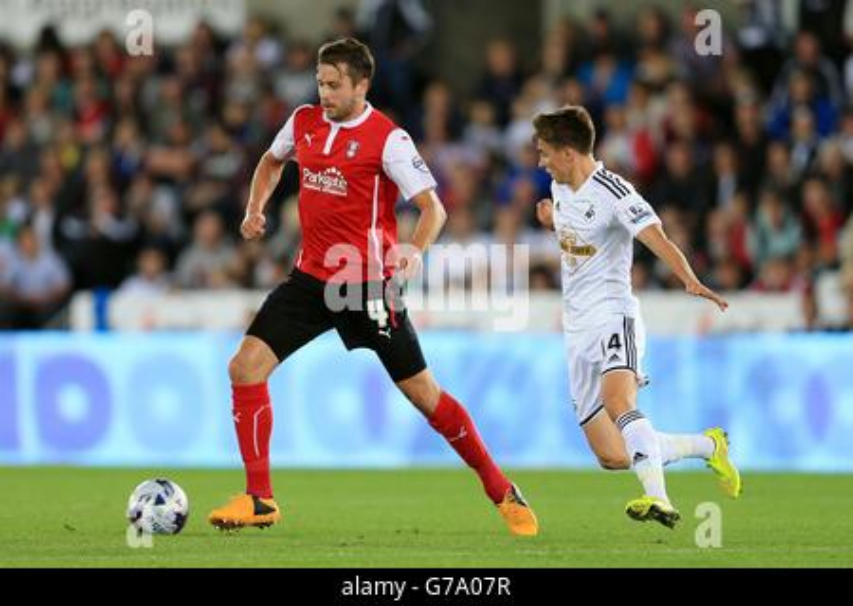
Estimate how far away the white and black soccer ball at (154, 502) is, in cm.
1055.5
